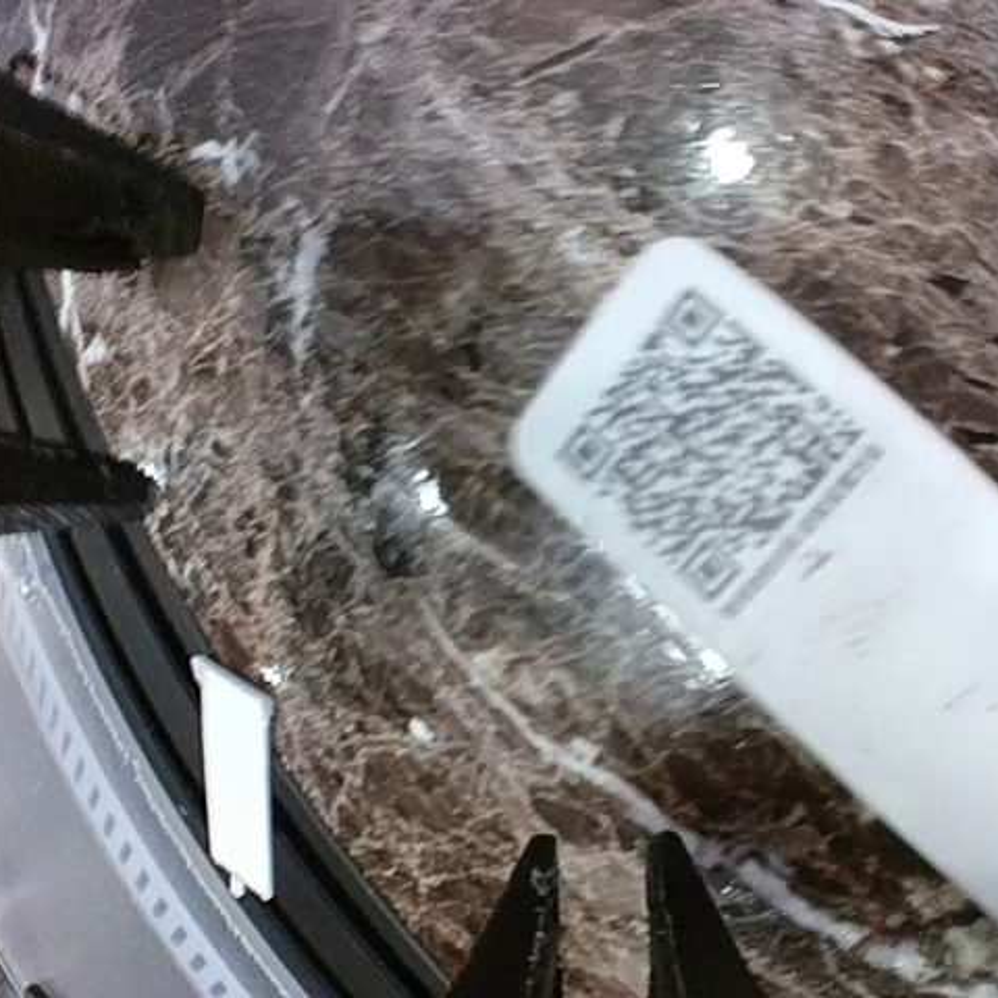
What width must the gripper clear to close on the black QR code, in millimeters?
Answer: 28mm
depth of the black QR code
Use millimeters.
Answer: 76mm
